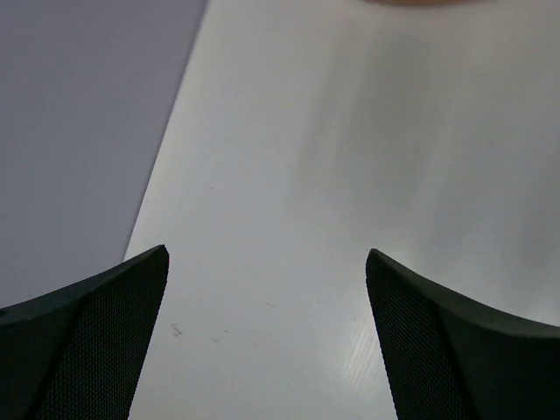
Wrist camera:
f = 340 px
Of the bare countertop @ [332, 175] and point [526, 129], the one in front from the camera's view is point [526, 129].
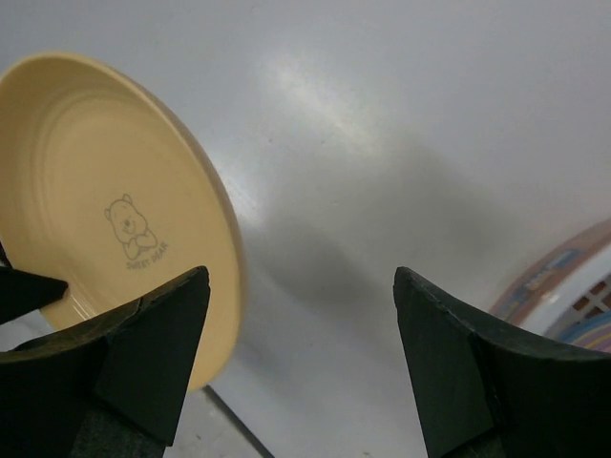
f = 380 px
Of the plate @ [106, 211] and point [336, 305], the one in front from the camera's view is the plate @ [106, 211].
